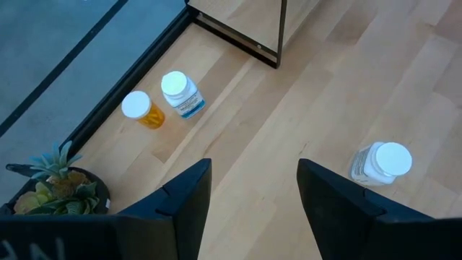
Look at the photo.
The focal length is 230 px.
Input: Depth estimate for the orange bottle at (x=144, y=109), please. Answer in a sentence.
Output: Its depth is about 34.9 cm.
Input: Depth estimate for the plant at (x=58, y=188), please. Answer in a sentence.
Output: Its depth is about 29.5 cm.
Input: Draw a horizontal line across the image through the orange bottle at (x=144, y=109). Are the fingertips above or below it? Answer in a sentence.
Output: The fingertips appear below the orange bottle at (x=144, y=109) in the image.
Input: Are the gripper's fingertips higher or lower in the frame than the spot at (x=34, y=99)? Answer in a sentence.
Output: The gripper's fingertips are lower in the frame.
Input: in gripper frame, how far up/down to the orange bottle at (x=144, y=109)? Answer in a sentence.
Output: Shift 3.2 cm down.
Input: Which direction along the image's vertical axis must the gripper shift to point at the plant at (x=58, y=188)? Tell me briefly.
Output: Down, as the camera sees it.
